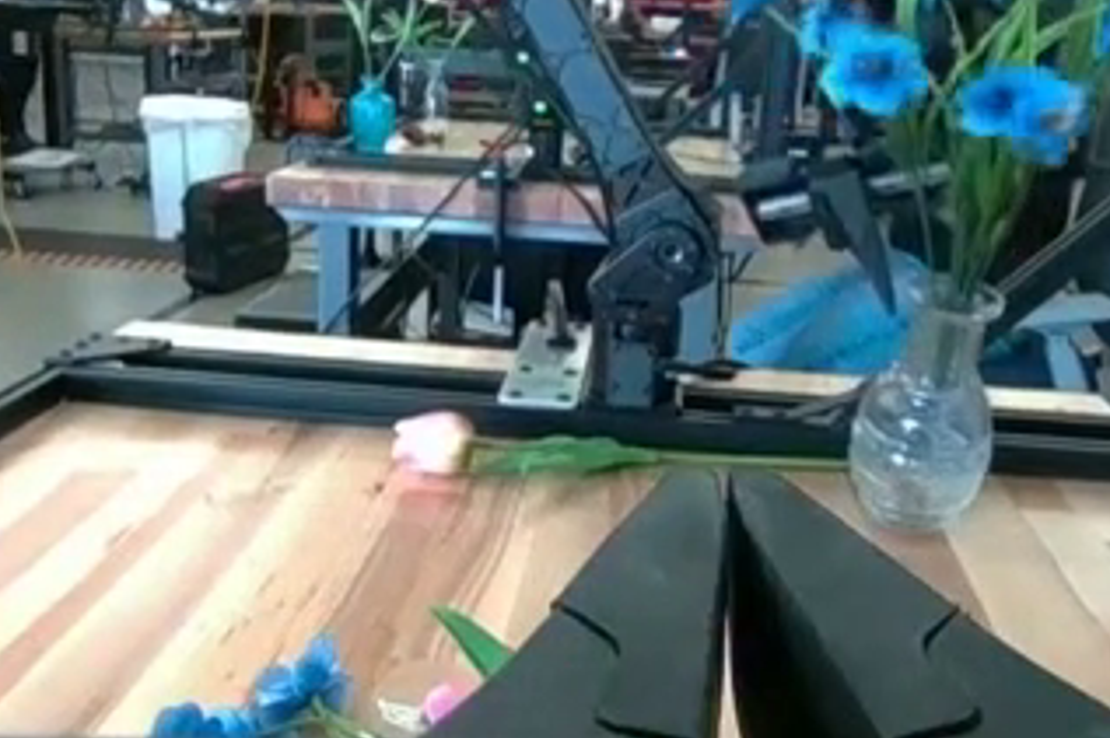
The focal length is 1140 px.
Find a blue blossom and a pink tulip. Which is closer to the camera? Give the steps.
Blue blossom: at (873, 71), depth ≈ 56.0 cm
Pink tulip: at (435, 435), depth ≈ 64.4 cm
Compare the depths: 56.0 < 64.4
Answer: blue blossom
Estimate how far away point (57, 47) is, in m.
4.944
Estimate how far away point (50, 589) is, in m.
0.503
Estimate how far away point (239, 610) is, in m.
0.497
